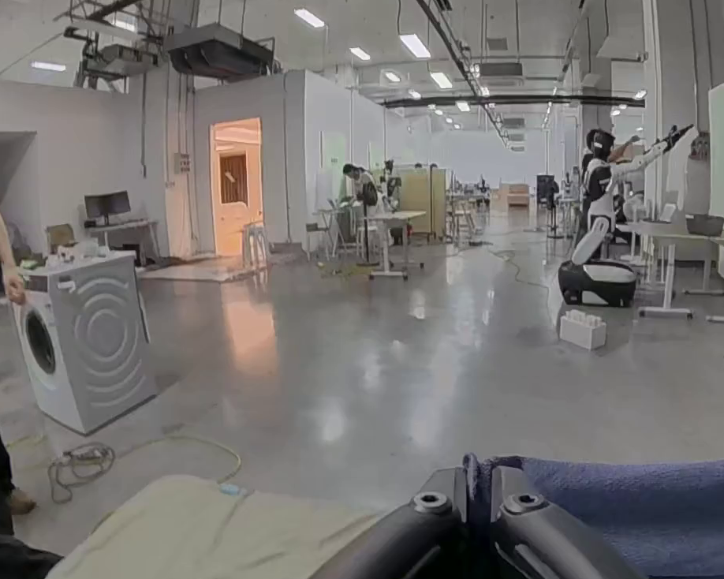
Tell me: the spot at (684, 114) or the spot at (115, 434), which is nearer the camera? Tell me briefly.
The spot at (115, 434), by the look of it.

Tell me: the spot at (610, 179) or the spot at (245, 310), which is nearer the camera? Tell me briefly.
The spot at (610, 179), by the look of it.

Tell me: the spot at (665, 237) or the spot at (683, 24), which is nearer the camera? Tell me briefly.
The spot at (665, 237), by the look of it.

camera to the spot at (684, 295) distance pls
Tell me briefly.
356 cm from the camera.

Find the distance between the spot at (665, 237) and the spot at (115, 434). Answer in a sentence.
I'd say 404 cm.

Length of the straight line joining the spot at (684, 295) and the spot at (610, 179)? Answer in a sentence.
It's about 144 cm.

